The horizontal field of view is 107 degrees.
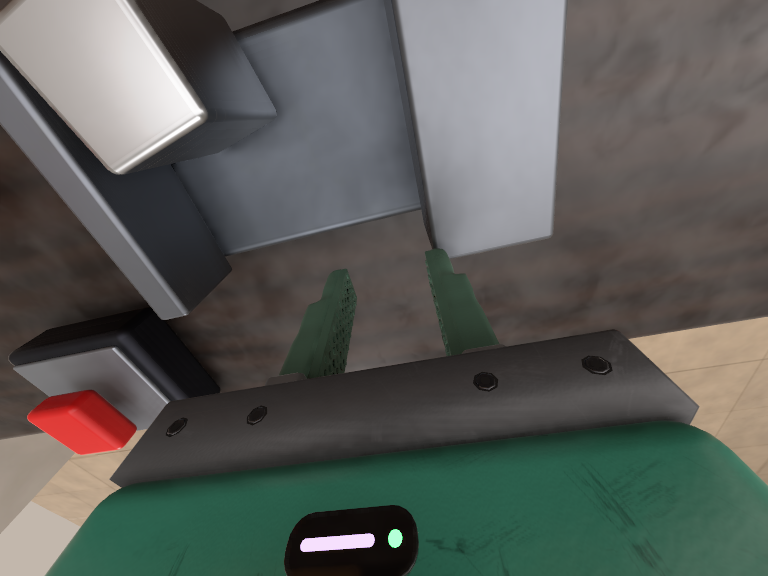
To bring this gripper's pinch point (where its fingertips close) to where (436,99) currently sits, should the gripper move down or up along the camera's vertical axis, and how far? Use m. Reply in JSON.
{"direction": "up", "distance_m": 0.068}

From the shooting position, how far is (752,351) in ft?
4.298

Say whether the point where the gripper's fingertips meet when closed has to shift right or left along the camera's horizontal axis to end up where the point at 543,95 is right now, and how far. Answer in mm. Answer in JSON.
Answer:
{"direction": "right", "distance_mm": 60}

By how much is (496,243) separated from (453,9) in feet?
0.306

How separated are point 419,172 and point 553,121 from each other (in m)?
0.057

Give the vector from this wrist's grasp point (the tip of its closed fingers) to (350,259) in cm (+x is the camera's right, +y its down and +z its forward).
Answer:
(-3.2, -1.8, 9.7)

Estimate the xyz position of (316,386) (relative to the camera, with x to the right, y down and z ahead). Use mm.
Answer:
(-16, 23, 67)

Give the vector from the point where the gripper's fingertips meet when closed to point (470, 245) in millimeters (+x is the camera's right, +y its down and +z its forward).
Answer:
(41, -15, -8)

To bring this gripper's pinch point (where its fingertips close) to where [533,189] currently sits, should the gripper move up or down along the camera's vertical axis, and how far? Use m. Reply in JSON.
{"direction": "up", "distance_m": 0.039}

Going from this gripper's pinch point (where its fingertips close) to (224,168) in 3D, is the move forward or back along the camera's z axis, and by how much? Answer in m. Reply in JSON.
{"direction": "forward", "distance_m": 0.031}

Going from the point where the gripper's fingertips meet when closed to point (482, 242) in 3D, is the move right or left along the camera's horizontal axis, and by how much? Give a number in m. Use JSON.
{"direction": "right", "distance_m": 0.047}

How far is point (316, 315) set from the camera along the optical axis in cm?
11.6

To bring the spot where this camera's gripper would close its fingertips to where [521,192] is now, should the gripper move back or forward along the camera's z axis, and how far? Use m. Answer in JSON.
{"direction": "back", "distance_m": 0.022}

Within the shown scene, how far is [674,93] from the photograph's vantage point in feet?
0.604

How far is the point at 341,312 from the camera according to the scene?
0.123 metres

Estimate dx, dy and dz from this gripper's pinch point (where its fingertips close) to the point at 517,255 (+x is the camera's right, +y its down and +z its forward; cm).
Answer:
(11.3, -2.1, 9.3)

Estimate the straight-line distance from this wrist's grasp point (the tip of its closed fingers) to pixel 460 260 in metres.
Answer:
0.117

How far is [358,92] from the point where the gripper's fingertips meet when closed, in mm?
106

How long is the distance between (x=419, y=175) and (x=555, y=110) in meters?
0.060

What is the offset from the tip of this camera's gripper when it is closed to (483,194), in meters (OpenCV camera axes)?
(0.043, -0.037, -0.021)
